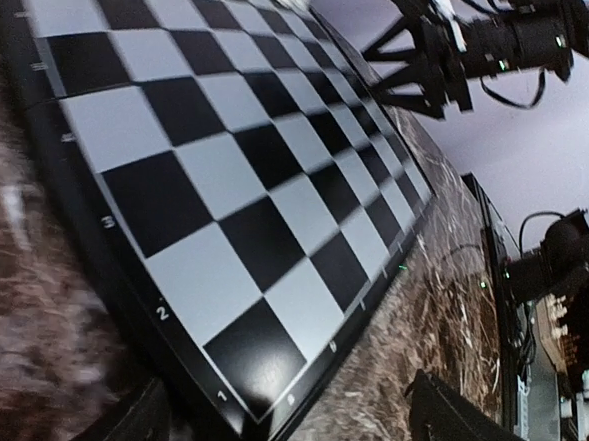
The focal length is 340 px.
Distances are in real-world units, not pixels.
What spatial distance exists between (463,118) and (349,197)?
397 mm

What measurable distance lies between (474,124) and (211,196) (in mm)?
502

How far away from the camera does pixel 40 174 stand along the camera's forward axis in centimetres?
9.3

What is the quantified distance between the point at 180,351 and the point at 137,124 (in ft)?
0.27

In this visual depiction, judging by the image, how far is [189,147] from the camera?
128 mm

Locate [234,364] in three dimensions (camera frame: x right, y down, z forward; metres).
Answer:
(-0.019, 0.047, 0.105)

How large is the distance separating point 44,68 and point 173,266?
0.287 ft

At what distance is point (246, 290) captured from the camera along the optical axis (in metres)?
0.12

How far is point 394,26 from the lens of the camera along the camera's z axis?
0.29 m

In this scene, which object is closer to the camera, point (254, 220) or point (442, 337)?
point (254, 220)

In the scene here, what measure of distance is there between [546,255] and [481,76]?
258 mm

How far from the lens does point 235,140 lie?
148mm

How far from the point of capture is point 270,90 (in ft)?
0.61

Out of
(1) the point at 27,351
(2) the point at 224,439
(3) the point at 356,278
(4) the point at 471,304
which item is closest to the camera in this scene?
(1) the point at 27,351

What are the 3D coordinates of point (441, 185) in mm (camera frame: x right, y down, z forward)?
(174, -41, 379)

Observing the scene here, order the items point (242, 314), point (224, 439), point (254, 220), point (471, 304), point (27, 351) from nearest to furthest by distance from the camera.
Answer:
point (27, 351)
point (224, 439)
point (242, 314)
point (254, 220)
point (471, 304)

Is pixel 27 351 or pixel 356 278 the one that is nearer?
pixel 27 351

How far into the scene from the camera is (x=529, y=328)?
405mm

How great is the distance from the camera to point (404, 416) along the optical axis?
176 millimetres

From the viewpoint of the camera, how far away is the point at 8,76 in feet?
0.30

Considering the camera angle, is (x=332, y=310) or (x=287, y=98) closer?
(x=332, y=310)

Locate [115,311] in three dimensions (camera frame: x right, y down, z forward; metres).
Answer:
(-0.056, 0.029, 0.096)
